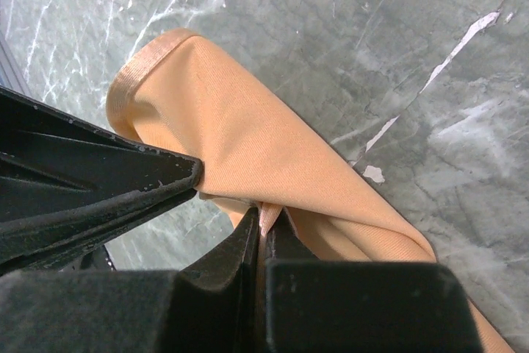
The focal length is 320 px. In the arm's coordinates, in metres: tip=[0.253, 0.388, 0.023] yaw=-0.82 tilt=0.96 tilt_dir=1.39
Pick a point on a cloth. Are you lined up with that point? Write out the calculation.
Cloth: pixel (189, 104)
Going straight down, the gripper lands at: (282, 210)
Gap right in the image ≈ -0.005 m
Gap up in the image ≈ 0.049 m
Image right, in the arm's axes = (cos(yaw), sin(yaw)) = (cos(-0.82), sin(-0.82)) = (0.682, -0.731)
Image up, in the arm's axes = (-sin(yaw), cos(yaw)) = (0.731, 0.682)
Move = gap right × image right + gap up × image up = -0.005 × (0.682, -0.731) + 0.049 × (0.731, 0.682) = (0.032, 0.037) m
New position = tip + move = (0.253, 0.388) + (0.032, 0.037) = (0.285, 0.425) m
Distance to move = √(0.032² + 0.037²) = 0.049 m
Lined up (within 0.02 m)? 0.049 ≥ 0.02, so no
